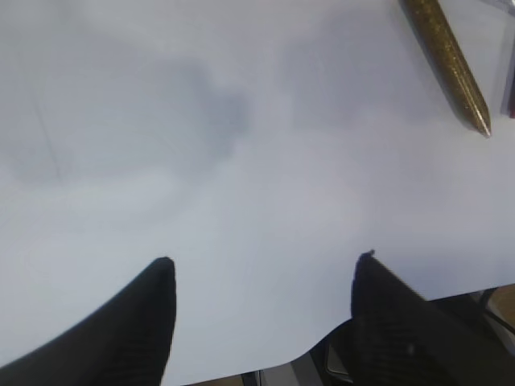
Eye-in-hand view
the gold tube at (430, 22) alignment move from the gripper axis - Right by 9 centimetres, then up by 7 centimetres.
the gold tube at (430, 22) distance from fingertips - 17 centimetres.
